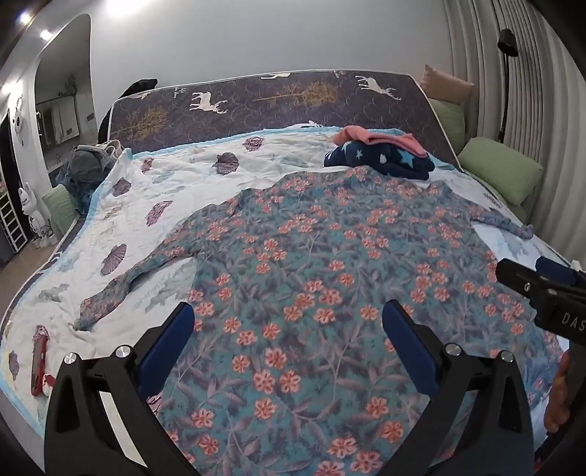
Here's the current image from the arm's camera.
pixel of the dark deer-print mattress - x=256, y=99
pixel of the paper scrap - paper scrap not visible
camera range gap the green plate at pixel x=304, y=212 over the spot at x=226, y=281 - no green plate in this image
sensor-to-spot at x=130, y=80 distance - 38.6 in
